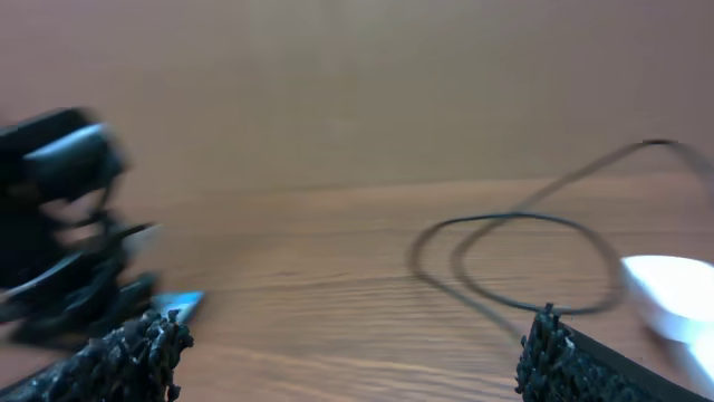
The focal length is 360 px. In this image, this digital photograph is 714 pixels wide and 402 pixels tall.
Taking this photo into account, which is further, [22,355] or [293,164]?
[293,164]

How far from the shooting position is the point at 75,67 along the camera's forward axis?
0.702 m

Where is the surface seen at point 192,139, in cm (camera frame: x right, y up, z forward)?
(-31.8, 11.9, 71.1)

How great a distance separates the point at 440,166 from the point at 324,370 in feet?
1.330

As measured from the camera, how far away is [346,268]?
0.438 m

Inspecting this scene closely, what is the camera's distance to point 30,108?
769 mm

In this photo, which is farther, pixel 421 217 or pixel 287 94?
pixel 287 94

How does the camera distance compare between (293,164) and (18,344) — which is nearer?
(18,344)

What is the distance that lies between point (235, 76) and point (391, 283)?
0.460 metres

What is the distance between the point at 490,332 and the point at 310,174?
17.64 inches

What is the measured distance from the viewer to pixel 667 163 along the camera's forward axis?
1.757 ft

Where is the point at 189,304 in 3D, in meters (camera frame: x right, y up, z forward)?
(-0.188, -0.120, 0.411)

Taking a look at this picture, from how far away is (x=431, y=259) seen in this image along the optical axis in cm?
42.6

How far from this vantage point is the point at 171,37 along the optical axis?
2.072 feet

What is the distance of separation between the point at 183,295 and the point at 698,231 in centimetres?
59.1

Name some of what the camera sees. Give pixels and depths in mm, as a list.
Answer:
- strip [669,293]: 264 mm

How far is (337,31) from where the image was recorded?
563 mm

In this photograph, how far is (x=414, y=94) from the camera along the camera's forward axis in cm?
57.6
